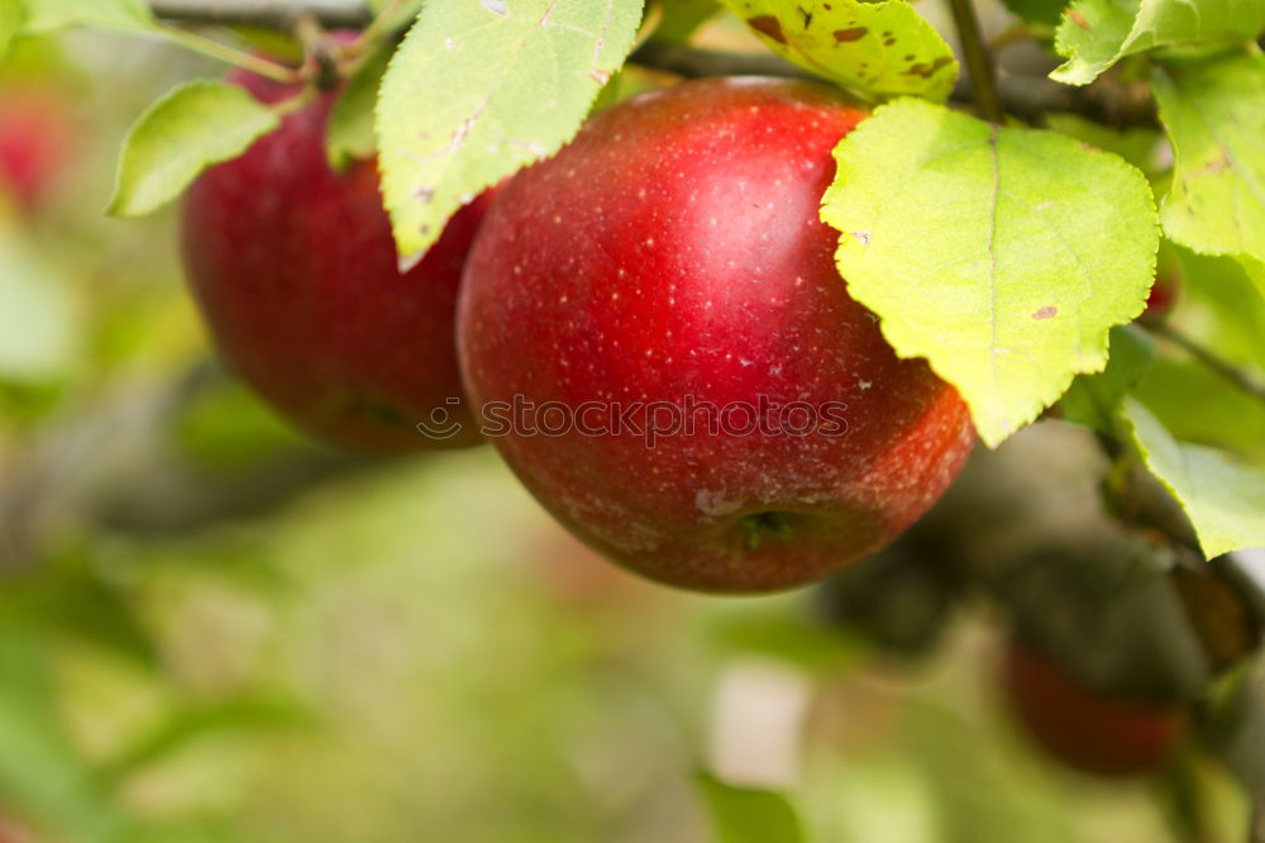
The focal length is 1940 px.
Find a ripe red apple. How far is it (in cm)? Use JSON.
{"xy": [693, 333], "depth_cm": 27.9}
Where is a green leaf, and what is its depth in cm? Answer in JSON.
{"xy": [992, 251], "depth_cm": 26.5}
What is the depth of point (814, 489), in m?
0.290
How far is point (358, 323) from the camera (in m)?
0.351
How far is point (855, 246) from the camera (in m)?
0.262
